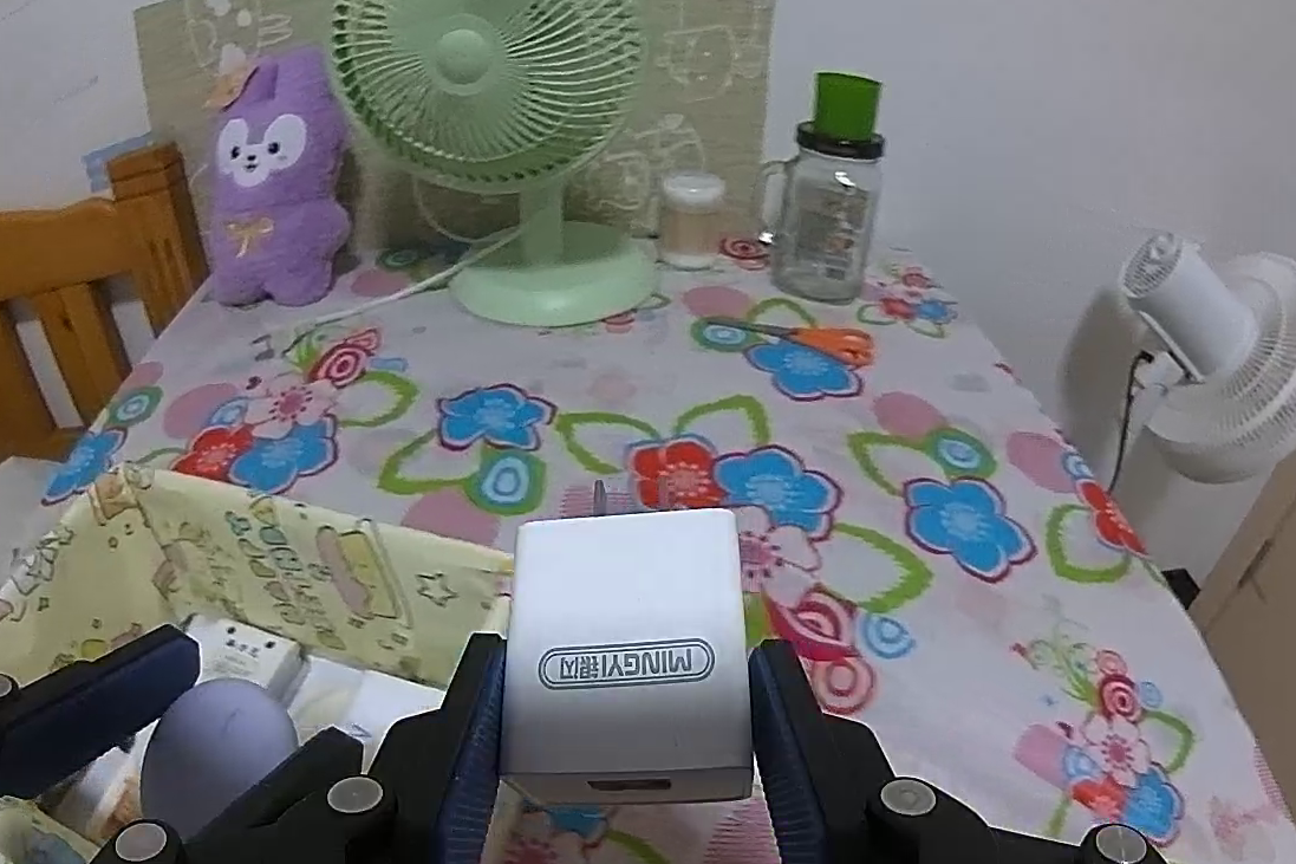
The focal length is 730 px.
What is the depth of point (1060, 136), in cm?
61.8
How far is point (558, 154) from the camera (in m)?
0.44
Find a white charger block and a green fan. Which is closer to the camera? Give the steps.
White charger block: pixel (626, 643), depth ≈ 10.5 cm
Green fan: pixel (489, 8), depth ≈ 35.7 cm
Depths: 10.5 < 35.7
Closer to the camera: white charger block
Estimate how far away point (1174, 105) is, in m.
0.58
